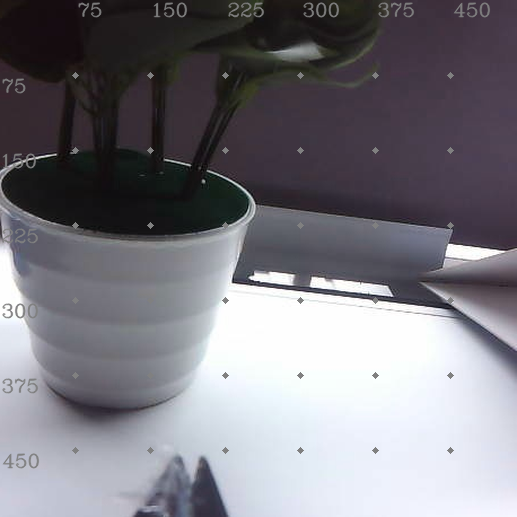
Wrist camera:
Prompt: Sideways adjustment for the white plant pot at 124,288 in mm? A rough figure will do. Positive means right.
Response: -55

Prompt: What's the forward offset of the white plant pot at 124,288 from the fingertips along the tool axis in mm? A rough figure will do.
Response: 177

